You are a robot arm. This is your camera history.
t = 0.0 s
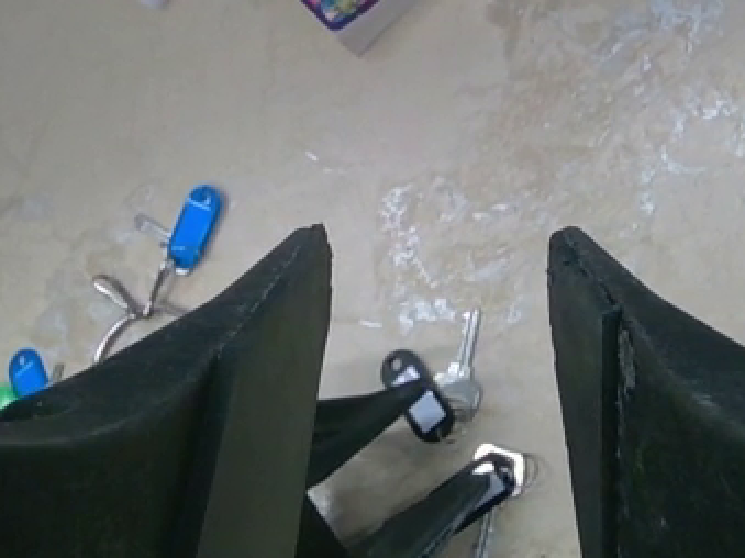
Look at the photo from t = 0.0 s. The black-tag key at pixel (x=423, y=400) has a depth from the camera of 412 mm.
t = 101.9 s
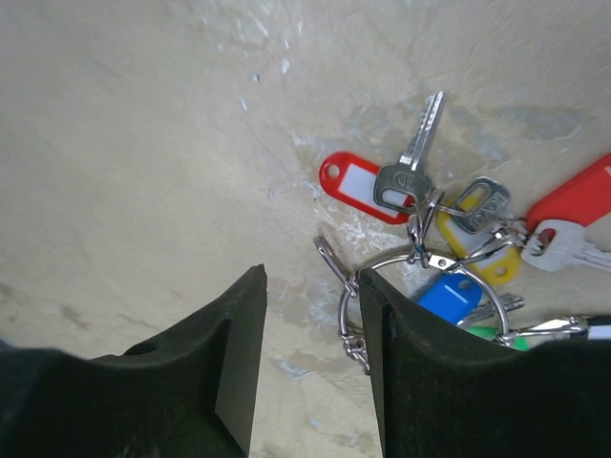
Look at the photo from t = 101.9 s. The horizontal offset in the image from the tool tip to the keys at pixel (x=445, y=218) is 62 mm right.
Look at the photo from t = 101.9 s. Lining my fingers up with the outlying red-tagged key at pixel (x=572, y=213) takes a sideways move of 111 mm right.
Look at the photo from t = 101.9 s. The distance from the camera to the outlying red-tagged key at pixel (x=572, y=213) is 156 mm.
